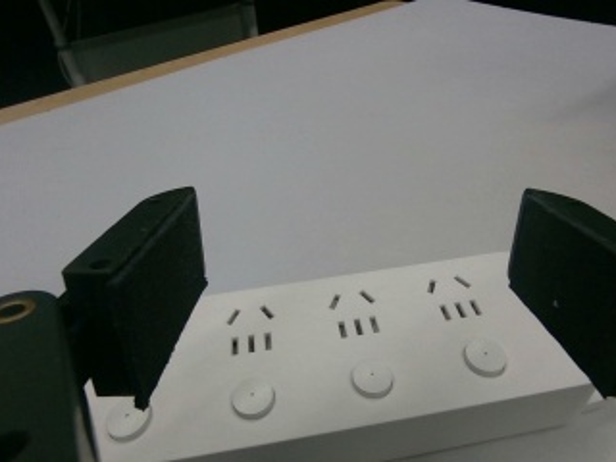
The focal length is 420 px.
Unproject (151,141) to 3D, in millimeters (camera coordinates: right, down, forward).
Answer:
(-134, -77, 364)

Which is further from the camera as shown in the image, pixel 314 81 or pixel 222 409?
pixel 314 81

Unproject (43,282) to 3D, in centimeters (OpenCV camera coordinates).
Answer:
(-15.0, 2.9, 24.3)

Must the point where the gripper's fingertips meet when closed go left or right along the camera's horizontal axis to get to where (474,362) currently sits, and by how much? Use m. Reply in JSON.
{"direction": "right", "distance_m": 0.045}

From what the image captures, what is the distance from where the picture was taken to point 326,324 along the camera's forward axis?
0.550 ft

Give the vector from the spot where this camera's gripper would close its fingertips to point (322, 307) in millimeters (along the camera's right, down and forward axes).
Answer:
(-9, 30, 64)

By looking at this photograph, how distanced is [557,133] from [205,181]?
278mm

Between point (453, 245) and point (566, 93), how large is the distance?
0.819 feet

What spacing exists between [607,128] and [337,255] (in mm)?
259

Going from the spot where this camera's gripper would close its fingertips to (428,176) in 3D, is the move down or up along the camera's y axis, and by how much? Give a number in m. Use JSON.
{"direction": "up", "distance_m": 0.041}

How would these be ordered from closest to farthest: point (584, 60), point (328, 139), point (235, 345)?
1. point (235, 345)
2. point (328, 139)
3. point (584, 60)

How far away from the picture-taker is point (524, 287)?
0.101 m

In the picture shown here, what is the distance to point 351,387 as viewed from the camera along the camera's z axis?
0.146 m

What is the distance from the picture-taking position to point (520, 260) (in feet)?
0.332

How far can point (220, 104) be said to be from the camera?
412mm

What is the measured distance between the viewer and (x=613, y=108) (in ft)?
1.140

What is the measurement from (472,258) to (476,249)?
50 millimetres

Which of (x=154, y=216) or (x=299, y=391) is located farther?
(x=299, y=391)

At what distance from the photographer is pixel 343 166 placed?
0.310 metres

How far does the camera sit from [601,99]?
1.193 ft

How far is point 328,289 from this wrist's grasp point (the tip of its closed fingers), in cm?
7.4

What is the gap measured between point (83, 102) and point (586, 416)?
1.607 feet

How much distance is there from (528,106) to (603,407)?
28.0cm

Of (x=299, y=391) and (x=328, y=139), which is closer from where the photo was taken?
(x=299, y=391)

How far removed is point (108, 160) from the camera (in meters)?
0.344

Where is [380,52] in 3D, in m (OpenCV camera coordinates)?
(0.087, -0.213, 0.496)

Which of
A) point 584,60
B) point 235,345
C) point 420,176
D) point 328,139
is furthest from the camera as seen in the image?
point 584,60
